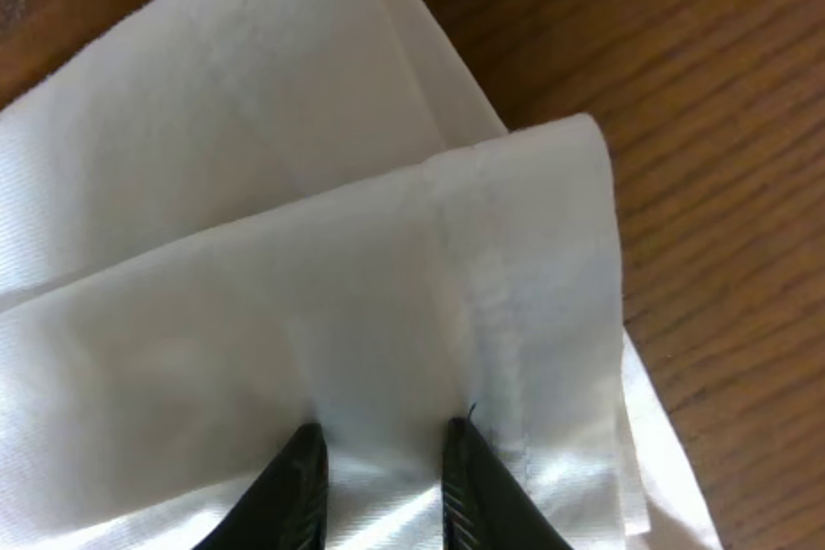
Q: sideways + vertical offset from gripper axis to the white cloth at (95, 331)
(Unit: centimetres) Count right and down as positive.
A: -4.6, -2.3
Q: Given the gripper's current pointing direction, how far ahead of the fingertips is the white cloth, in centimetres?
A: 0.6
